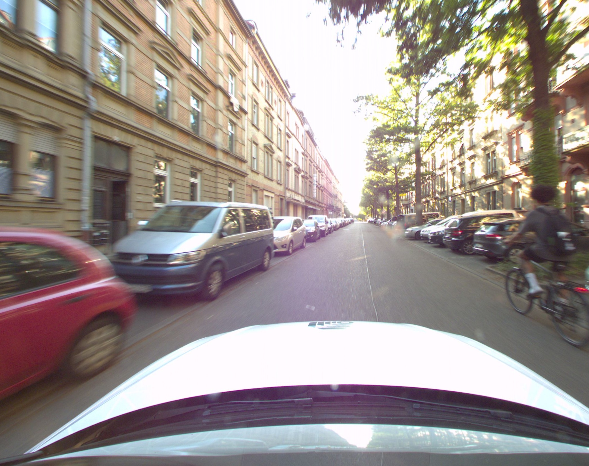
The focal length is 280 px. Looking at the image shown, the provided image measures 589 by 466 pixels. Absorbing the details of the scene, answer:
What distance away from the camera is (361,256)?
428 inches

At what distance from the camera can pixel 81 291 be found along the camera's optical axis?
2.94 m

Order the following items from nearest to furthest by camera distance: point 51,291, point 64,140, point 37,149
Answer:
point 51,291
point 37,149
point 64,140

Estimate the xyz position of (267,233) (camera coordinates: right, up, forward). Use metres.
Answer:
(-0.76, 0.00, 8.51)

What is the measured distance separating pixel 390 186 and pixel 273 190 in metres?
20.1

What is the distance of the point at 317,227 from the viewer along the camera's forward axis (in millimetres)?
18981

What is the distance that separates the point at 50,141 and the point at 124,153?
2.81m

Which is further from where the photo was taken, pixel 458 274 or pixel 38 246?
pixel 458 274

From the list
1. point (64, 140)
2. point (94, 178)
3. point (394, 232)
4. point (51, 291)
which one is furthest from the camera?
point (394, 232)

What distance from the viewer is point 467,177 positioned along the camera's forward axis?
27.8m

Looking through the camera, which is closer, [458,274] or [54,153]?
[458,274]

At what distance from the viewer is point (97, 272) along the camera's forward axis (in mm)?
3203

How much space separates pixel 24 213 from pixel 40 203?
1.30 ft

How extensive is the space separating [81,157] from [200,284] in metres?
6.56

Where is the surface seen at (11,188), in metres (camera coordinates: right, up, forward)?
(-6.82, 1.10, 7.62)

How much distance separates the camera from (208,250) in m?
5.42

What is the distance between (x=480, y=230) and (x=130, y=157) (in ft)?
42.1

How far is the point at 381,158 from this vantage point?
3188 cm

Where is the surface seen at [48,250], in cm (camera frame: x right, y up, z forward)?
(-219, -14, 281)

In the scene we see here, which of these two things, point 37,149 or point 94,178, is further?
point 94,178

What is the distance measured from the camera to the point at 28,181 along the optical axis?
7742 mm

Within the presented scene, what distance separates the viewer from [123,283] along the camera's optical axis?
3387 mm

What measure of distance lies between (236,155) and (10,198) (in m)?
12.0
